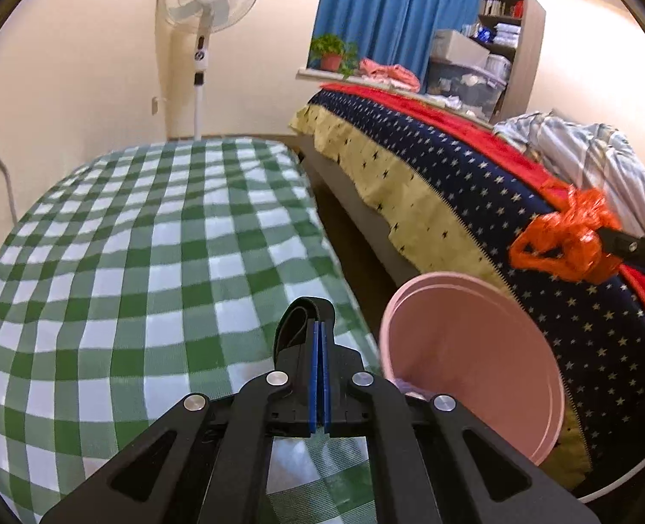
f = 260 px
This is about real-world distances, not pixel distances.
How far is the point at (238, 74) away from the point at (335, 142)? 0.875 m
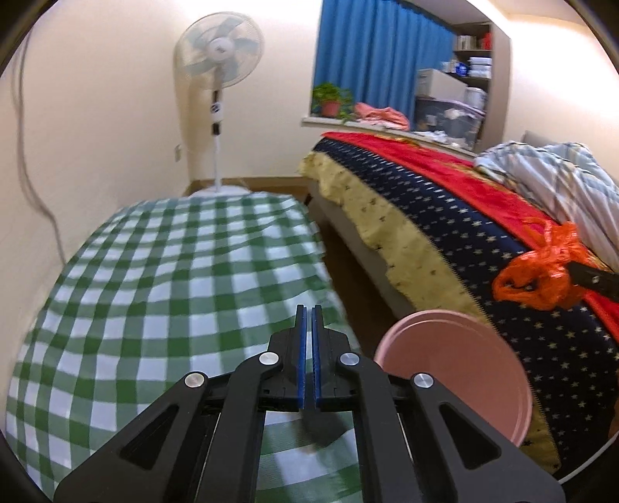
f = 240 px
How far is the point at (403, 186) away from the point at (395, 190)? 0.029 m
